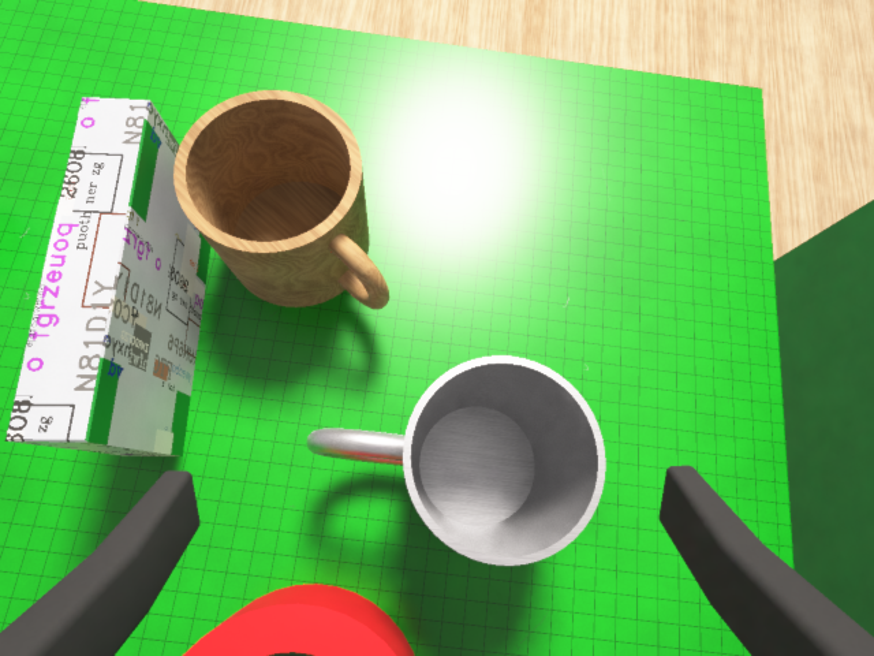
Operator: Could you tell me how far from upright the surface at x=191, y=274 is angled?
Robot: 0°
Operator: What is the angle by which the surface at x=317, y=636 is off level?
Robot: 0°
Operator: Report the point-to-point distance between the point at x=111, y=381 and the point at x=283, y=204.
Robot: 14.3 cm
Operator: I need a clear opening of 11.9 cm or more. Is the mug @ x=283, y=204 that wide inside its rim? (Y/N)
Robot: N
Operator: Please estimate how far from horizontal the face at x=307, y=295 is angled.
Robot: 89°
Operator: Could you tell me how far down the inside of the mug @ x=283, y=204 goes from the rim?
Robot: 6.9 cm
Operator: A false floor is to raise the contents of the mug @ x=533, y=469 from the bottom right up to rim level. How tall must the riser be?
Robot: 7.8 cm
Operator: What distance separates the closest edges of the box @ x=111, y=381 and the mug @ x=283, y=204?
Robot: 0.8 cm
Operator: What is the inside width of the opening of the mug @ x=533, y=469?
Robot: 7.0 cm
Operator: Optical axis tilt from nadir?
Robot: 17°
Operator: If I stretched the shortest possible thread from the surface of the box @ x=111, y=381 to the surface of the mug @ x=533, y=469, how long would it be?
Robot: 6.9 cm
